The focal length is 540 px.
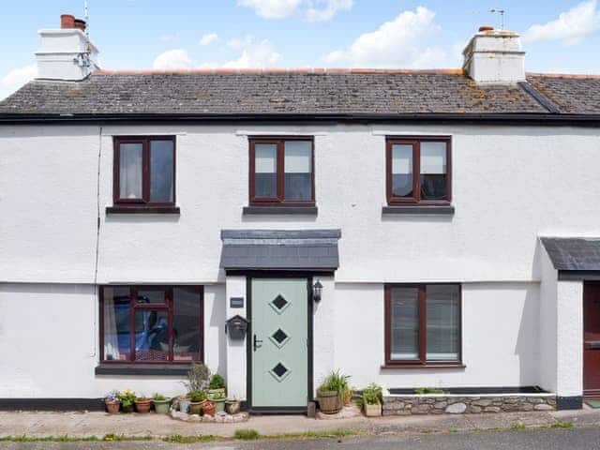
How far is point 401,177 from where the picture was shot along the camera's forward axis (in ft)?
35.4

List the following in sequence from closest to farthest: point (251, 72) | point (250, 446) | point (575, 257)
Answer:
point (250, 446) < point (575, 257) < point (251, 72)

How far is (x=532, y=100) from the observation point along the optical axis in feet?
37.2

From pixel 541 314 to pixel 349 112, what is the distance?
5484 mm

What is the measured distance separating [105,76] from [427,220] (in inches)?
312

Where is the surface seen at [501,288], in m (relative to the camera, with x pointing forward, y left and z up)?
(10.72, -3.98, -1.25)

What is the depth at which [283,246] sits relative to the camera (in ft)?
34.3

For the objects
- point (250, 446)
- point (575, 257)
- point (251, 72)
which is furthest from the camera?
point (251, 72)

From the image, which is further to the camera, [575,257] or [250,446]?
[575,257]

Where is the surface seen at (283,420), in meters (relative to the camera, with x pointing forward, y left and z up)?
(9.79, 0.30, -3.53)

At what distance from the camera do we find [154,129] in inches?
421

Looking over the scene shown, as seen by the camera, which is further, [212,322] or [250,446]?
[212,322]

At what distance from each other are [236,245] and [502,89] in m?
6.79

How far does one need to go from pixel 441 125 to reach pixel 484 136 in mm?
893

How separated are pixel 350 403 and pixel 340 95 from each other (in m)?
6.29

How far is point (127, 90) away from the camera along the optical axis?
1177cm

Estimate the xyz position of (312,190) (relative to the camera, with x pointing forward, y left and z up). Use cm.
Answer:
(1075, -25, 68)

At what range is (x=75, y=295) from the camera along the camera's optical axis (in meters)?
10.6

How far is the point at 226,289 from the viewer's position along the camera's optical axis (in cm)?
1026

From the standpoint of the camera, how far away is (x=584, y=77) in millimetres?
12867

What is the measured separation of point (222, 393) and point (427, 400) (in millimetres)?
3769

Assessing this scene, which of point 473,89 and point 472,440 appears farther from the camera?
point 473,89

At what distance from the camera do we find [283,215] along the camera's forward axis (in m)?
10.7
